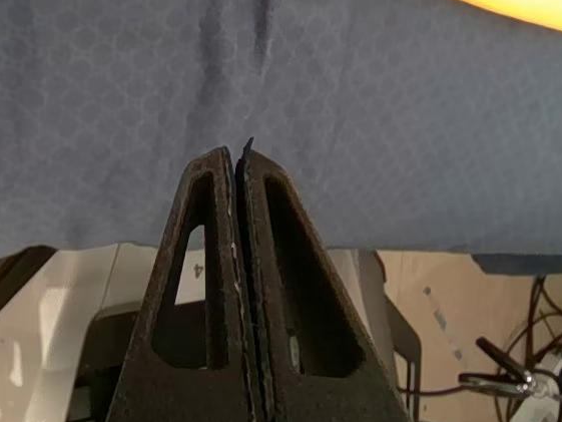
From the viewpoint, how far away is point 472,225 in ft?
1.094

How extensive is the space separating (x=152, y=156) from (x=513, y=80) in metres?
0.155

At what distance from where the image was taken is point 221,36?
0.624 feet

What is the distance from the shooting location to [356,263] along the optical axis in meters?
0.704

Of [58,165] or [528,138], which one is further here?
[528,138]

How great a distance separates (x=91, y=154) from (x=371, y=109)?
0.339ft

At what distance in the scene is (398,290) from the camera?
3.508ft

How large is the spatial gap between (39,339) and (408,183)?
13.82 inches

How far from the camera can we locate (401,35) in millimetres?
233

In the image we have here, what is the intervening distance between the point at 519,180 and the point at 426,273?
803 mm

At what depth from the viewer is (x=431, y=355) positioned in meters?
1.147

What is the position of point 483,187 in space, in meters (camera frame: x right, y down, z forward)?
(0.087, -0.011, 0.306)

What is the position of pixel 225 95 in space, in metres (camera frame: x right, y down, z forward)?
(-0.018, -0.036, 0.201)

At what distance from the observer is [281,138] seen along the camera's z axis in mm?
226

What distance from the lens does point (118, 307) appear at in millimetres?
540

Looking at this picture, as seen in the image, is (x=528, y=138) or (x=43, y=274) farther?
(x=43, y=274)

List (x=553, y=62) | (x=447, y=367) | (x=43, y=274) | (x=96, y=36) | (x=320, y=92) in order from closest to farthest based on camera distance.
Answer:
(x=96, y=36) < (x=320, y=92) < (x=553, y=62) < (x=43, y=274) < (x=447, y=367)

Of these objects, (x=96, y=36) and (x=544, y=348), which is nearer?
(x=96, y=36)

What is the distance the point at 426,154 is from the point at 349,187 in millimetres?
35

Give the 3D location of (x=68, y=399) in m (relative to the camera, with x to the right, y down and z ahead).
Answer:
(-0.177, 0.157, 0.527)

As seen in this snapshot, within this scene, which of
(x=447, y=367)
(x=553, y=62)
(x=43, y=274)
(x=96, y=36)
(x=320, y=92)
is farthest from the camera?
(x=447, y=367)

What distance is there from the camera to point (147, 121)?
19.5cm
